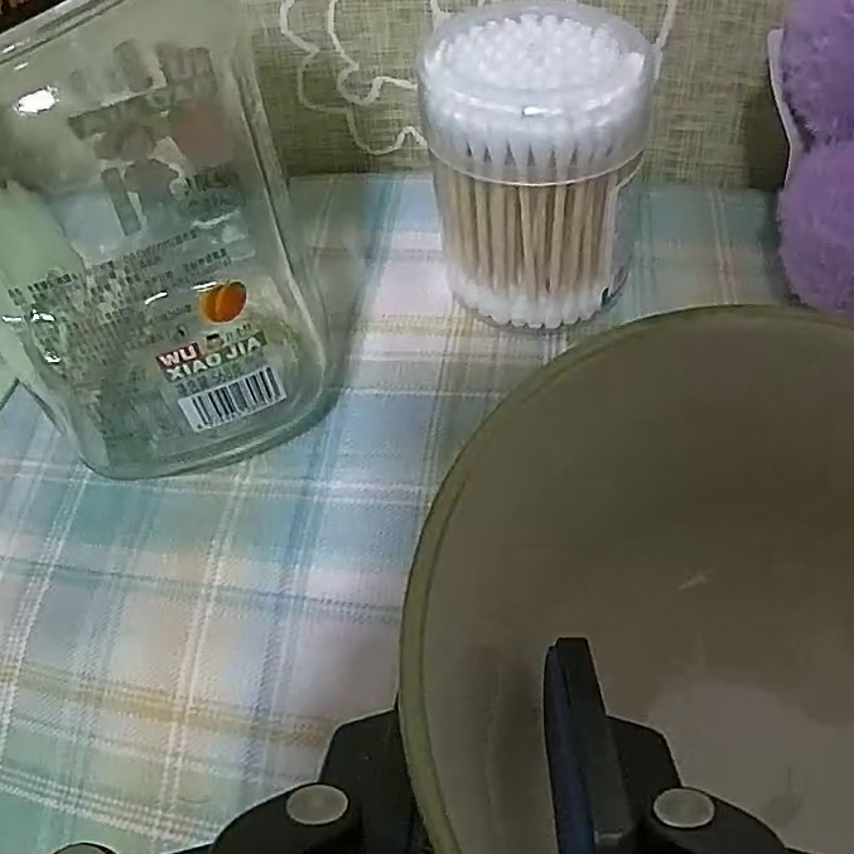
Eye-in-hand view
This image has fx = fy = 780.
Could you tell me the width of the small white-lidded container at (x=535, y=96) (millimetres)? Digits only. 50
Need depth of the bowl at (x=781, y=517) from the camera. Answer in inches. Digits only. 5.7
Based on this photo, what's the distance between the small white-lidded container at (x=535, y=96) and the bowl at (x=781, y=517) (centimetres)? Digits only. 10.5
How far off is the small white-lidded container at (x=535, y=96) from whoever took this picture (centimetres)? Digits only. 16.1
